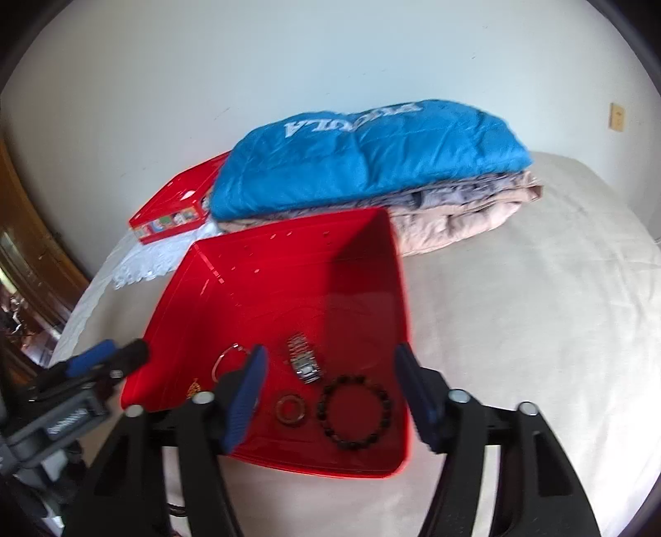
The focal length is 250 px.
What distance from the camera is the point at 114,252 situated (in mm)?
599

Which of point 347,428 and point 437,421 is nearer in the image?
point 437,421

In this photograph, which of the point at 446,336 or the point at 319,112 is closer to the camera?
the point at 446,336

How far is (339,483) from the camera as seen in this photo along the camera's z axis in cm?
14.7

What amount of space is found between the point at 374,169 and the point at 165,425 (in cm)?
30.5

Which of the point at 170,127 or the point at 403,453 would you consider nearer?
the point at 403,453

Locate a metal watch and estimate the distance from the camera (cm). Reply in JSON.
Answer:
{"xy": [304, 359], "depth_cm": 20.2}

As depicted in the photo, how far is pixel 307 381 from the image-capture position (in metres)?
0.202

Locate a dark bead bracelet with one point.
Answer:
[355, 406]

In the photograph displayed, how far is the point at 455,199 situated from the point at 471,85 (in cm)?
36.7

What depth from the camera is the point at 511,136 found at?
229 millimetres

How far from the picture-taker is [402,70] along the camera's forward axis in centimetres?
37.5

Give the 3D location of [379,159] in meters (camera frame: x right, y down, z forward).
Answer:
(0.059, -0.146, 0.276)

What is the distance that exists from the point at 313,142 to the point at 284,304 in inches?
8.80

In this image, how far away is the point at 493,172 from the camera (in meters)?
0.246

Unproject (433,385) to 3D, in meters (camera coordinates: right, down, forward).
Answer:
(0.037, 0.037, 0.079)

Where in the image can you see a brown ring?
(291,409)

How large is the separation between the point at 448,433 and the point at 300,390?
0.168 metres

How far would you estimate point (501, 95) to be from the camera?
0.355 m

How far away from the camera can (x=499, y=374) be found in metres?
0.168
